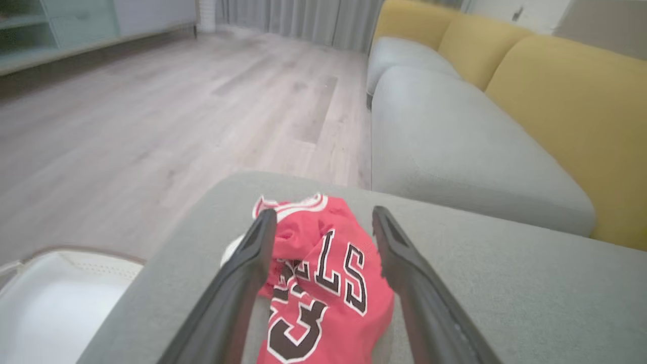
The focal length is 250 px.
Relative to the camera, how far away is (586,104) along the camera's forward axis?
2.581 feet

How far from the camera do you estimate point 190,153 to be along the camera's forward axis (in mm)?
1053

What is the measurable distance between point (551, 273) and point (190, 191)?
99.2 centimetres

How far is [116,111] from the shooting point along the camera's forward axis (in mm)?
1206

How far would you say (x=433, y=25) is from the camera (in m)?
2.300

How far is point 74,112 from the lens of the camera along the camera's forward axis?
3.753ft

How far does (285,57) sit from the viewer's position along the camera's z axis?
2.463 meters

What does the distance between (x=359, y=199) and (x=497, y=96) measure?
52.32 inches

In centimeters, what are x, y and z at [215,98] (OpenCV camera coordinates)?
(-66.1, -57.8, 149.5)

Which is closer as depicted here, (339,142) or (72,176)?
(72,176)

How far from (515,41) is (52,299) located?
210.4cm

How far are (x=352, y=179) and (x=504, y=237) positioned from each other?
0.729m

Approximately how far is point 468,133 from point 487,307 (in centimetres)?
63.0

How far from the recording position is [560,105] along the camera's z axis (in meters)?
0.886

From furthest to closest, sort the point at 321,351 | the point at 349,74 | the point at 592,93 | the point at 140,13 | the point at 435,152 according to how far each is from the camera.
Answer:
the point at 349,74 → the point at 140,13 → the point at 592,93 → the point at 435,152 → the point at 321,351

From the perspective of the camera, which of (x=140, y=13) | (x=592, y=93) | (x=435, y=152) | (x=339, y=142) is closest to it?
(x=435, y=152)

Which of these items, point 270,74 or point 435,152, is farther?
point 270,74

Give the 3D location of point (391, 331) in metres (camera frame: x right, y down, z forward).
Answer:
(0.075, 0.152, 0.267)

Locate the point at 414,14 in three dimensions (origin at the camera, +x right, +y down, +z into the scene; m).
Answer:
(0.870, -1.710, 2.306)

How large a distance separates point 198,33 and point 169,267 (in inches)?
128.69

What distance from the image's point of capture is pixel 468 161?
66.0cm

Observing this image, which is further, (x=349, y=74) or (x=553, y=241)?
(x=349, y=74)

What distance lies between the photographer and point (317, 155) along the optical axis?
121.2cm
